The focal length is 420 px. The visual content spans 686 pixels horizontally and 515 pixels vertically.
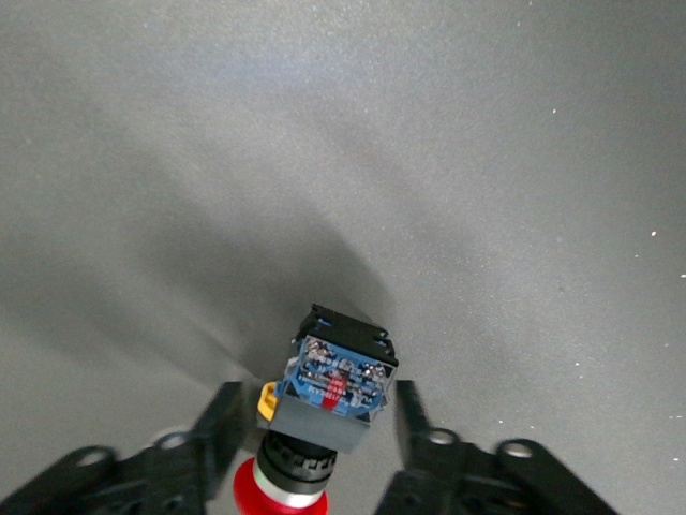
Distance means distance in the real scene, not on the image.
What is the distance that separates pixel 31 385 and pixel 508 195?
205 millimetres

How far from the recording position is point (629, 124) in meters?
0.147

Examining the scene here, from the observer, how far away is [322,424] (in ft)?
0.443

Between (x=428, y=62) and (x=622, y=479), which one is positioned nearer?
(x=428, y=62)

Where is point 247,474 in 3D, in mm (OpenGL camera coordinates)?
(-36, -77, -150)

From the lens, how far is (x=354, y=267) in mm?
159

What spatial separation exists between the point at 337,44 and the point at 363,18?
0.039 feet

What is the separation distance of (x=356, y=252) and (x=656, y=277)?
0.396 ft

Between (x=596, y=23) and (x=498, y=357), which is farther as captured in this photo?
(x=498, y=357)

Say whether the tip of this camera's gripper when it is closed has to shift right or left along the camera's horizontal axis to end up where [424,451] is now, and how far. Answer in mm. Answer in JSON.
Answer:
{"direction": "right", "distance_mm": 31}

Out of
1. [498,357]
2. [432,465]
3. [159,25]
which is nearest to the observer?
[432,465]

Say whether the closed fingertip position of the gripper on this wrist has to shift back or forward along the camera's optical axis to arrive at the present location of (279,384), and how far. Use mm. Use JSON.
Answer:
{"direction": "back", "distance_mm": 22}

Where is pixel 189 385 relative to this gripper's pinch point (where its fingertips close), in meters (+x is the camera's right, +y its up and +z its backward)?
(-0.054, 0.012, -0.005)

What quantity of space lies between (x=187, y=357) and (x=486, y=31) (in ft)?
0.531

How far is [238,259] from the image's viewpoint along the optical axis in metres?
0.156

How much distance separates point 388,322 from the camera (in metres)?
0.166

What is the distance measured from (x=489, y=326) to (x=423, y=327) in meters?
0.027

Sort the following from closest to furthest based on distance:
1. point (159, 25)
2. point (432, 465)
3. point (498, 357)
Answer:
1. point (432, 465)
2. point (159, 25)
3. point (498, 357)

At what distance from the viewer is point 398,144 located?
147mm

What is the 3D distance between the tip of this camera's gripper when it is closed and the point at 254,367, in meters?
0.033

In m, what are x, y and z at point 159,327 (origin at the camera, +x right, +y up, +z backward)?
(-0.073, -0.026, -0.162)

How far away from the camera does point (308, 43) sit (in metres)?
0.137

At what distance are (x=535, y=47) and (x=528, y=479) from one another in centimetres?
13.2

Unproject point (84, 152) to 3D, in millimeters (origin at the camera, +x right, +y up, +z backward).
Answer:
(-92, 38, -145)

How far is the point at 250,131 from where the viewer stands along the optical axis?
0.144 meters

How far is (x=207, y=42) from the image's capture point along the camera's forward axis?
0.136m

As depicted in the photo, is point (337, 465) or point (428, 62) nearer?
point (428, 62)
